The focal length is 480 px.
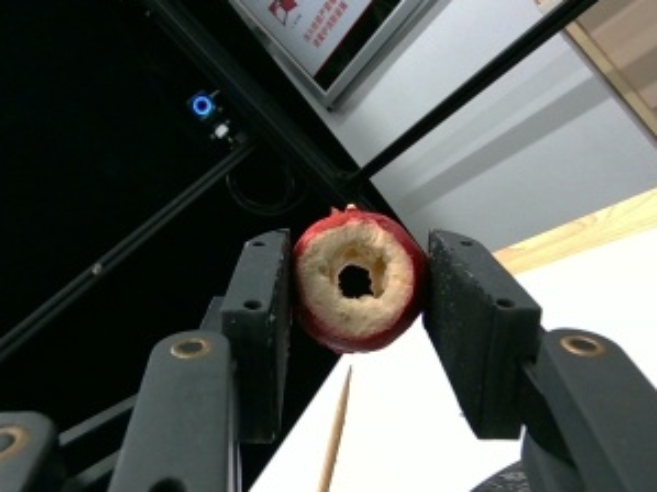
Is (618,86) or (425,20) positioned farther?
(425,20)

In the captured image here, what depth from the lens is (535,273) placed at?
16.68 inches

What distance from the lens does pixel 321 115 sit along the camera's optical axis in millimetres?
1818

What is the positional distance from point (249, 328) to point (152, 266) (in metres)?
1.382

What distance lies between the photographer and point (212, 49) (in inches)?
58.95

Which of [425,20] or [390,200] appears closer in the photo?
[425,20]

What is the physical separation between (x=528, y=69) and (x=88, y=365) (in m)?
1.435

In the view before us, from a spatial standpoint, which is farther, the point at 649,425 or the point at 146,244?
the point at 146,244

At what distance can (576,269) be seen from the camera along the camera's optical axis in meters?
0.378

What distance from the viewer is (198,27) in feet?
4.901

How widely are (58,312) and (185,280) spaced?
1.130 ft

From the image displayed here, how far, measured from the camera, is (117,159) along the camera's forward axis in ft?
4.571

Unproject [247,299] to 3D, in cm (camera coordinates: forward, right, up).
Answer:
(7.3, -1.2, -0.8)

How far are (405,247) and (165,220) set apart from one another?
4.583 ft

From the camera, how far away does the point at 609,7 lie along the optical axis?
3.925 feet

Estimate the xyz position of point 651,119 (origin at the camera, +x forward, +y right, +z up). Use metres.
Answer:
(1.264, 0.856, 0.335)

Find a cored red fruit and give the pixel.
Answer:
(359,277)

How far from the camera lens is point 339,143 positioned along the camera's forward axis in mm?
1654
